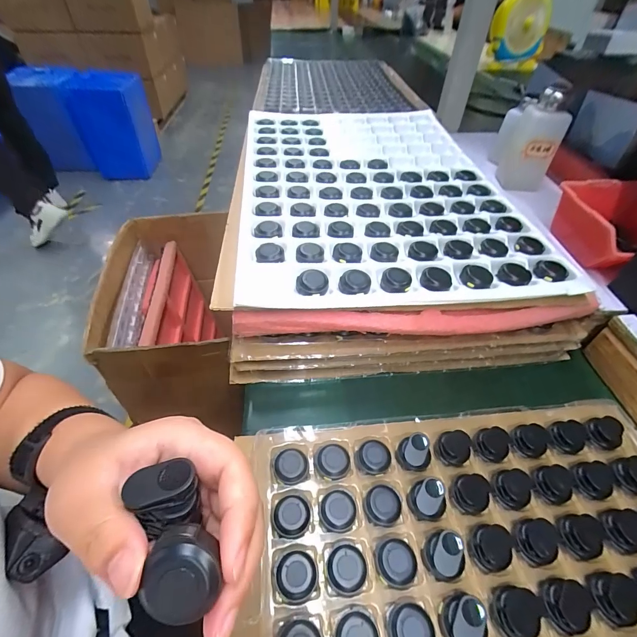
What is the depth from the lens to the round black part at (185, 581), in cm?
12.9
